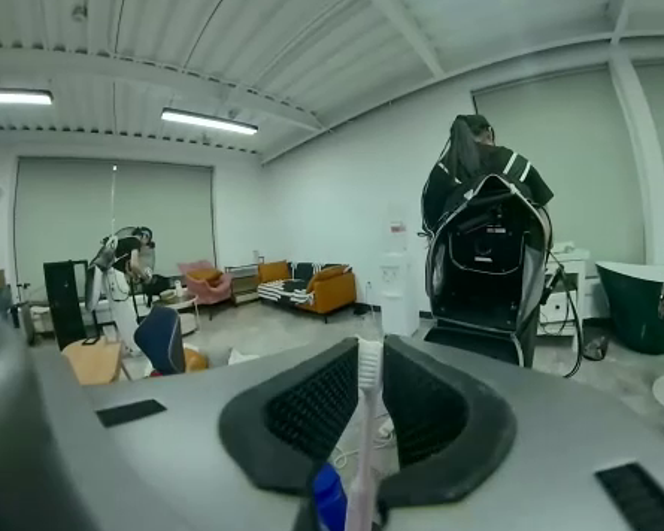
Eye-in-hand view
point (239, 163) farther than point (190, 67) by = 8.5 ft
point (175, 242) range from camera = 12.2 ft
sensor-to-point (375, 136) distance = 8.6 ft
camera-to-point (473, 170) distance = 1.9 ft
